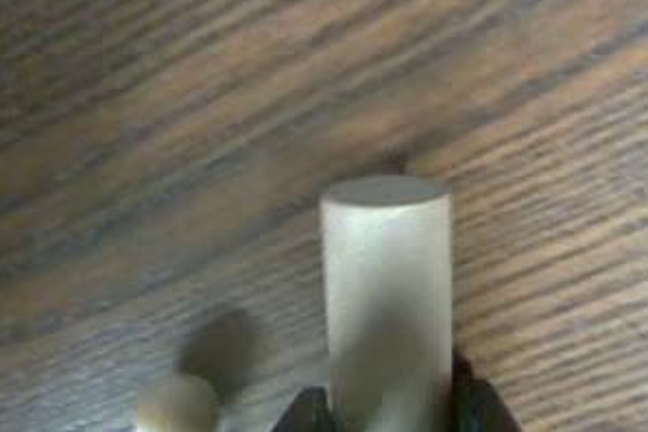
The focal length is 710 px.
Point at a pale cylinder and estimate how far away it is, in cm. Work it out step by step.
Pixel: (385, 212)
Opposite edges: (330, 367), (450, 367)
Size in pixels = 450 - 330 = 120 px
True size ≈ 1.5 cm
Depth = focal length · true size / size in pixels = 710 · 1.5 / 120 = 8.9 cm
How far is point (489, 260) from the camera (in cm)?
9.5
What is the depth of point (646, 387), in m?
0.093
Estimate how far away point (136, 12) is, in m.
0.100
